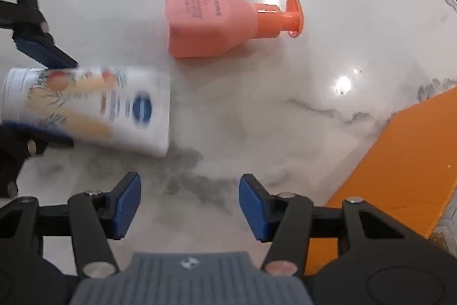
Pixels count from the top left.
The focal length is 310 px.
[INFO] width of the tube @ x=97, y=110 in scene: 1.9 inches
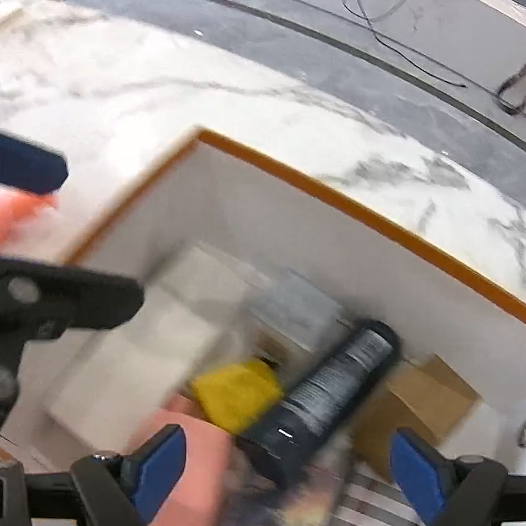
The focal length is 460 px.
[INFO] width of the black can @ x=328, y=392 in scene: 1.6 inches
